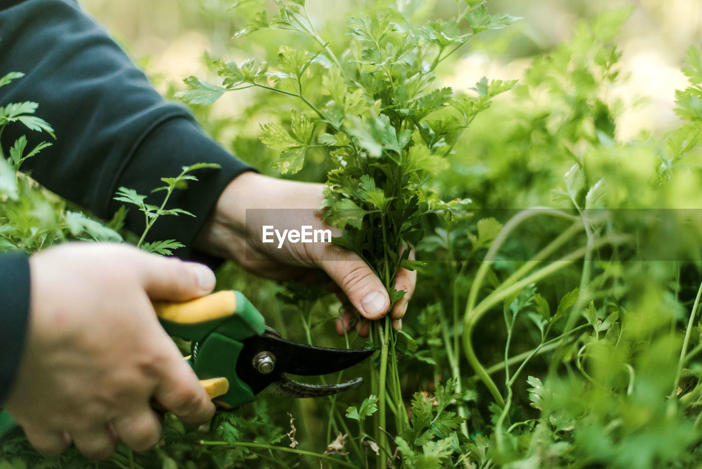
The metal blade at (290, 359) and the pruning shears at (248, 351) are 2.3 cm apart.
The estimated depth of the pruning shears from the camera is 28.8 cm.
Given point (191, 331) and point (516, 166), the farther one from the lens is point (516, 166).
Of point (72, 169) and the metal blade at (290, 359), the camera is closer to the metal blade at (290, 359).
